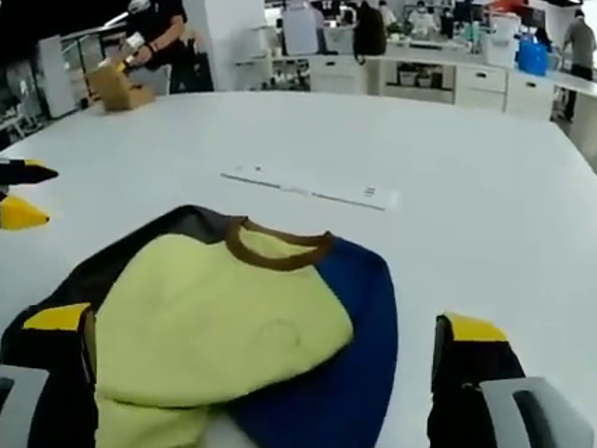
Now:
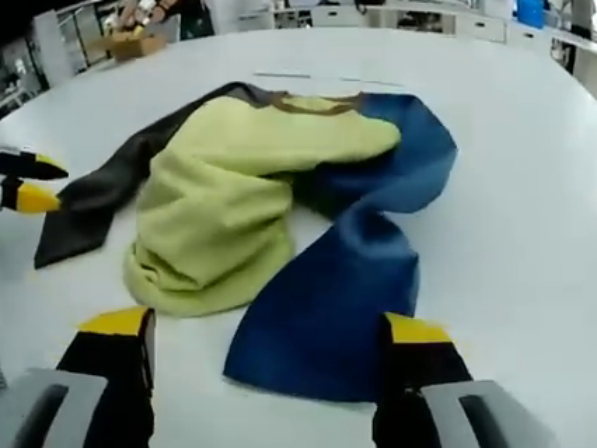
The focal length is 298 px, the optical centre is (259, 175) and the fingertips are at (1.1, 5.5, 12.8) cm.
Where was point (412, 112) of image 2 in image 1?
[376, 286]
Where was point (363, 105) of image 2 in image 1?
[324, 260]
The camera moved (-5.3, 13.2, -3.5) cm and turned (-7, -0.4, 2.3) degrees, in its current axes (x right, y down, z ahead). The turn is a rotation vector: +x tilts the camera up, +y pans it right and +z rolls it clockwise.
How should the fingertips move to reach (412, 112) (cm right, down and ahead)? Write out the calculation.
In image 1: (376, 286)
Lens distortion: too large to triangulate
Estimated depth ≈ 26.2 cm
Right of the camera ≈ 15.1 cm
Down from the camera ≈ -6.2 cm
Offset = (right, down, depth) − fingertips = (15.1, -6.2, 26.2) − (1.1, 5.5, 12.8) = (14.0, -11.7, 13.4) cm
Between the fingers? no
